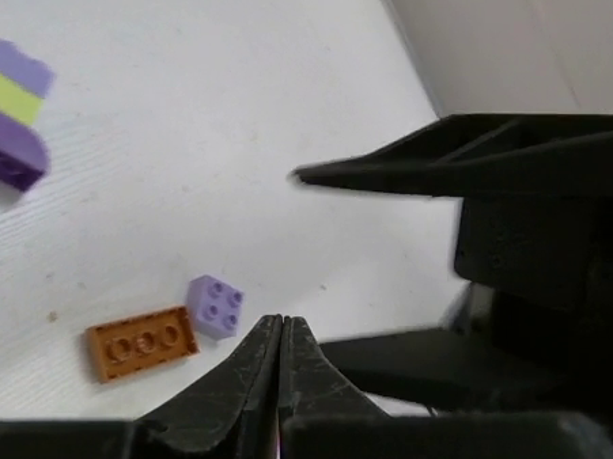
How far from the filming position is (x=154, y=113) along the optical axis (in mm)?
372

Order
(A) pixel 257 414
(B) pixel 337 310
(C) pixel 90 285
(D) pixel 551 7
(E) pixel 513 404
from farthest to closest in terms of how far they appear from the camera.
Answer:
(D) pixel 551 7 > (B) pixel 337 310 > (C) pixel 90 285 > (E) pixel 513 404 > (A) pixel 257 414

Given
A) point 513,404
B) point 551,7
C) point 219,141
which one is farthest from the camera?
point 551,7

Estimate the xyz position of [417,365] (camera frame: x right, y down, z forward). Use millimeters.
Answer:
(33, 41, 157)

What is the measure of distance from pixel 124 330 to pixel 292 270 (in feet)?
0.525

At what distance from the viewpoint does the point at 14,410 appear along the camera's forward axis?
9.90 inches

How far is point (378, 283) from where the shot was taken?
1.663ft

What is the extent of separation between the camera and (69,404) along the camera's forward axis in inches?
10.68

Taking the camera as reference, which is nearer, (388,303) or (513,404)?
(513,404)

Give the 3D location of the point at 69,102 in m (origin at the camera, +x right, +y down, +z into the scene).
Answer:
(-0.144, -0.077, 0.327)

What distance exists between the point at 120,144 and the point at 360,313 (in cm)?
24.9

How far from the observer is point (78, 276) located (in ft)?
0.974

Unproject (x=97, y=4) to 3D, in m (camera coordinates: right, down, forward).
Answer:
(-0.141, -0.151, 0.365)

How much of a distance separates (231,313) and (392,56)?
452mm

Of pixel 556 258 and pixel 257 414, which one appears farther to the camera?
pixel 556 258

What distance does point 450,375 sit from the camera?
152 mm

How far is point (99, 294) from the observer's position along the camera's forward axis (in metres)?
0.303

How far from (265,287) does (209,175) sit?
0.302 feet

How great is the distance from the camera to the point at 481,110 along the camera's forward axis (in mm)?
763

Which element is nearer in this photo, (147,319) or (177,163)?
(147,319)

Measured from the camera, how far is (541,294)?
0.167 m

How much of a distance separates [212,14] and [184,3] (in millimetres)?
28

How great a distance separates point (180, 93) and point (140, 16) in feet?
0.195
